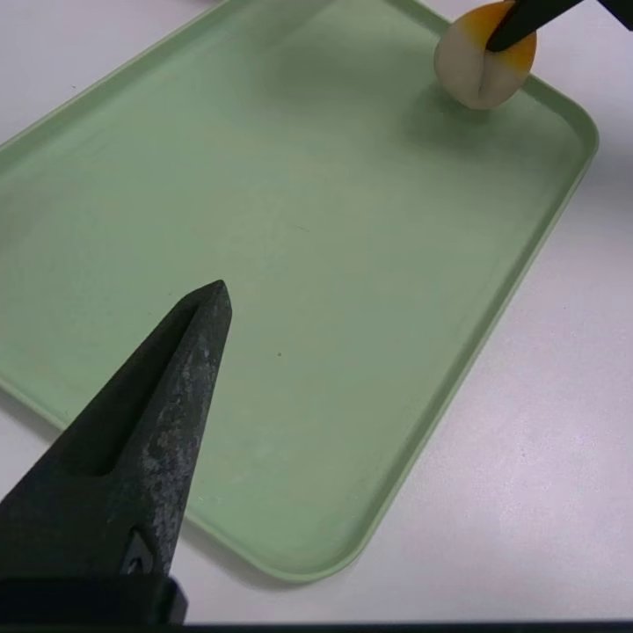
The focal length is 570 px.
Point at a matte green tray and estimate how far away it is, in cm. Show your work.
Position in the image: (270, 163)
Endpoints: (62, 107), (466, 368)
Apparent span = √((466 − 62)² + (368 − 107)²) = 481 px
True span ≈ 27.0 cm
Distance from the camera = focal length × true span ÷ apparent span = 570 × 27.0 ÷ 481 = 32.0 cm
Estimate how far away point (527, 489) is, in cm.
29.4
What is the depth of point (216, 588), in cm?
24.2
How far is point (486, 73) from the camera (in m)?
0.373
